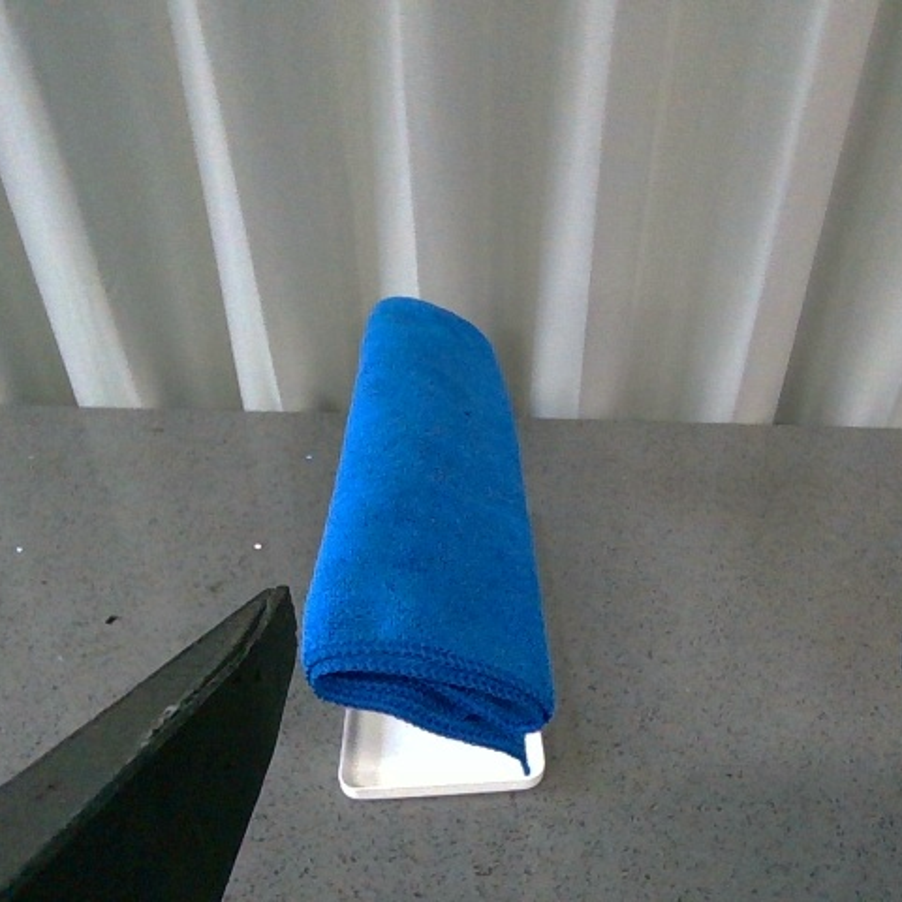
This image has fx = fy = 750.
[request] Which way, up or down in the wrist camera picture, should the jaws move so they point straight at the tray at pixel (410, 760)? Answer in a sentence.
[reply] From the wrist cam's viewpoint, getting the tool on the tray means going down.
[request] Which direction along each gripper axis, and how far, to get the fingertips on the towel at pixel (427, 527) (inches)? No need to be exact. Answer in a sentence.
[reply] It's 2 inches left, 5 inches down and 8 inches forward in the gripper's frame.
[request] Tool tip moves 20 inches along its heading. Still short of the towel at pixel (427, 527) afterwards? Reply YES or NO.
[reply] NO
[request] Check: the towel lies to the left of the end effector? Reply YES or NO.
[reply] YES
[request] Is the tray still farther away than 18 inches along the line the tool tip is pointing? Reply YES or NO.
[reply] NO
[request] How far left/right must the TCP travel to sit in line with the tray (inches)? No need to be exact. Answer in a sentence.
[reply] To be in line with the tray, the fingertips should slide 3 inches left.
